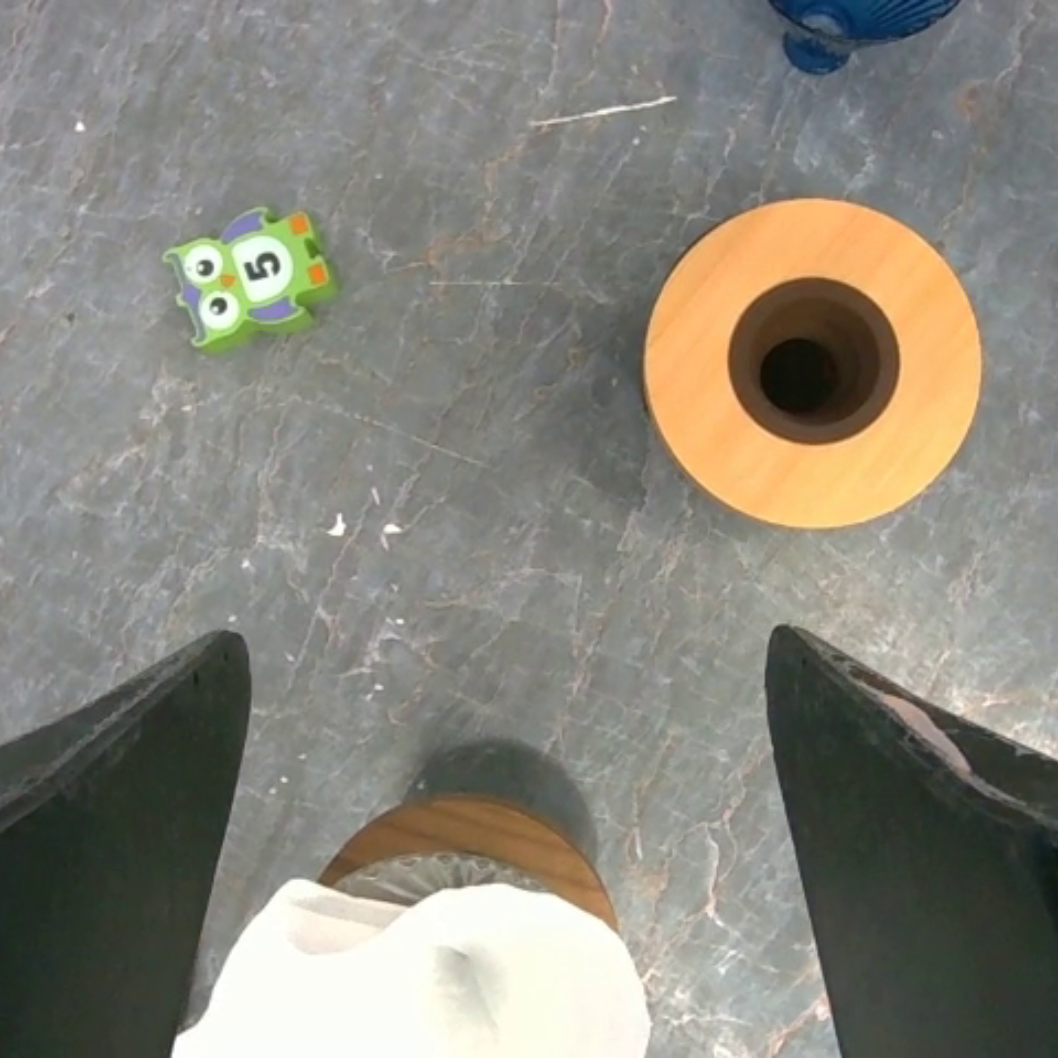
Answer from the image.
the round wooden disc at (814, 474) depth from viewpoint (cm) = 33.8
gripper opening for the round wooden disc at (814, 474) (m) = 0.119
